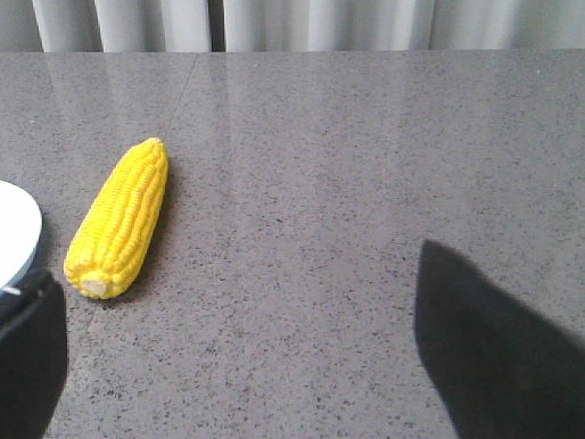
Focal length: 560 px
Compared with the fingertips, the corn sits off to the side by 89 millimeters left.
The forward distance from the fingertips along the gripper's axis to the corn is 227 millimeters.
